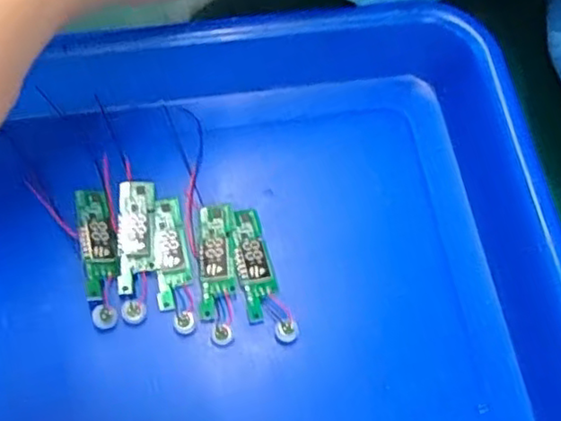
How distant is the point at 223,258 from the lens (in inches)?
9.00

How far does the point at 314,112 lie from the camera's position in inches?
10.51

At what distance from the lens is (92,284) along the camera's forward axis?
0.22 meters

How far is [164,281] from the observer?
0.23 metres

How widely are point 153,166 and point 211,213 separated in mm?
36

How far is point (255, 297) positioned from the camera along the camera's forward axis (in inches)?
8.90

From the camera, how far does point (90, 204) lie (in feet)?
0.77

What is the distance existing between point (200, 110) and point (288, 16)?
0.05m

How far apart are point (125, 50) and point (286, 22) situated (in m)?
0.06

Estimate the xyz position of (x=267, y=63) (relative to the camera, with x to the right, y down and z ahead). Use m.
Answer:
(-0.005, -0.059, 0.261)

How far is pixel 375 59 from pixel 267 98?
47 millimetres

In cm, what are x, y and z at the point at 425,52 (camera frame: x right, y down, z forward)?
(5.8, -6.4, 26.4)

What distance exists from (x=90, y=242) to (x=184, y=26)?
3.53 inches

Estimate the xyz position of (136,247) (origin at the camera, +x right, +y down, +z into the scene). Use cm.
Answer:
(-5.1, 1.3, 22.8)

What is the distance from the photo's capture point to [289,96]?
0.873 ft

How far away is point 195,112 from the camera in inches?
10.28

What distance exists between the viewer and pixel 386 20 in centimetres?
25.8
